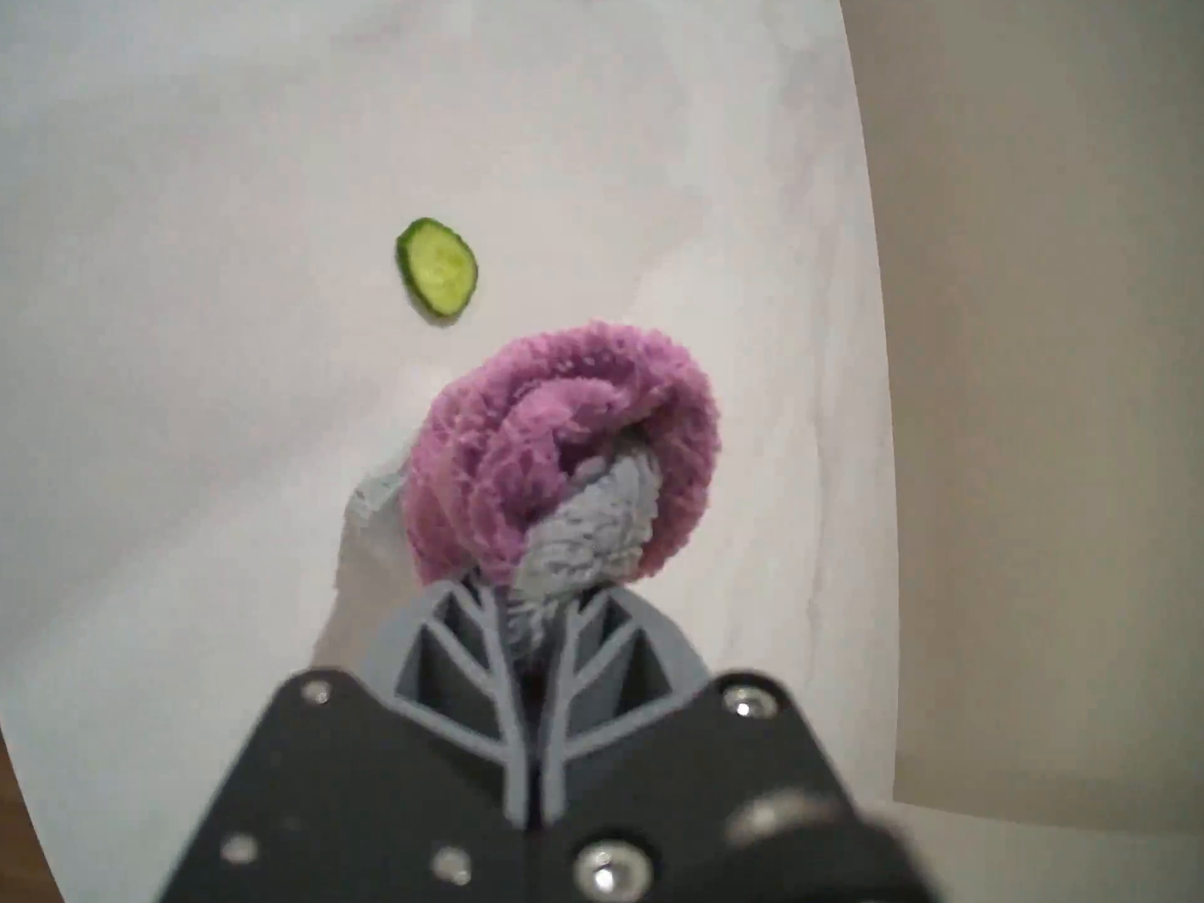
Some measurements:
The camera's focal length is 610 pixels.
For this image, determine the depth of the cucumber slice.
Maybe 0.191 m.

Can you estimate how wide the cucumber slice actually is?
It's about 0.031 m across.

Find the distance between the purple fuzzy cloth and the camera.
Close to 0.102 m.

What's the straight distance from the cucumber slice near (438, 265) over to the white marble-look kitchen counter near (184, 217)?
The distance is about 0.076 m.

